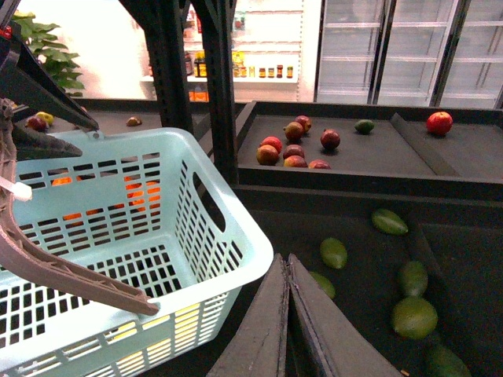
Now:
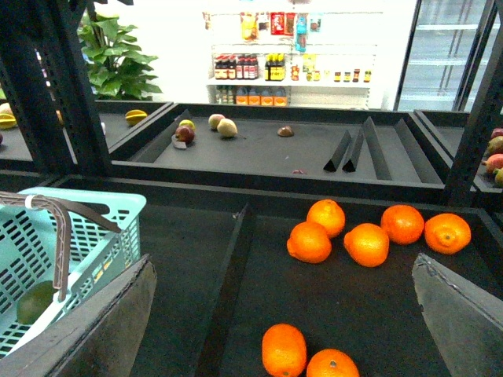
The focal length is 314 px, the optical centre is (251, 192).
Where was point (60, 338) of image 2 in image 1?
on the gripper
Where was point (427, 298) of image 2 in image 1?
on the gripper
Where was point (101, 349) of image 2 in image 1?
on the gripper
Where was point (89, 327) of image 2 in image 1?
on the gripper
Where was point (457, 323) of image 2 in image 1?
on the gripper
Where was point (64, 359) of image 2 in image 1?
on the gripper
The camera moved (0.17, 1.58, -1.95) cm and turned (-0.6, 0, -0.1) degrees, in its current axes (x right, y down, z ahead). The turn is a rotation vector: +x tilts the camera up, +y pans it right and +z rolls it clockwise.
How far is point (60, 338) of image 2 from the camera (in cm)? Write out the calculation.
In image 1: it moves with the camera, so can't triangulate
Depth by eye: about 6.5 cm
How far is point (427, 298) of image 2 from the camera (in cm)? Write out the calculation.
In image 1: it moves with the camera, so can't triangulate
Depth by eye: about 9.2 cm
